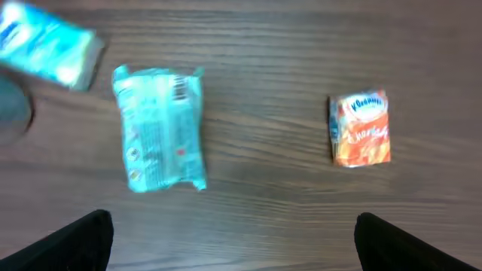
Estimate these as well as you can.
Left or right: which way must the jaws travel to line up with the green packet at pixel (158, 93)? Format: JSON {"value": "left"}
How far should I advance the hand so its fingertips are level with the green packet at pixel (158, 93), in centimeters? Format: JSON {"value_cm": 13.8}
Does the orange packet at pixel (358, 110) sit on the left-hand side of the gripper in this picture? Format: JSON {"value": false}
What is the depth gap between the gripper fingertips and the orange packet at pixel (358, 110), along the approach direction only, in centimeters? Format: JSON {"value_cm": 15.7}
